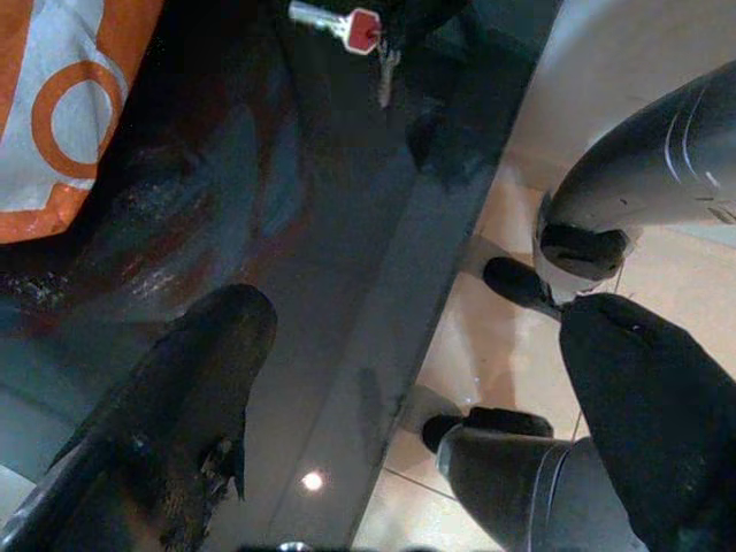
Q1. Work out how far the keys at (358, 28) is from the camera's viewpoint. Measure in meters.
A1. The depth is 0.251 meters.

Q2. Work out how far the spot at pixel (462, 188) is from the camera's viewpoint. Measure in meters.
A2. The depth is 0.259 meters.

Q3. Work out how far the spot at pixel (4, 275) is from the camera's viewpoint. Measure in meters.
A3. The depth is 0.269 meters.

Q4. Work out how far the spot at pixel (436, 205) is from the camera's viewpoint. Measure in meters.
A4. The depth is 0.259 meters.

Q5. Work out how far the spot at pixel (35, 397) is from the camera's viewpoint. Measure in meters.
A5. The depth is 0.257 meters.

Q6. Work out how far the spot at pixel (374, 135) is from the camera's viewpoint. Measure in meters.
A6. The depth is 0.266 meters.

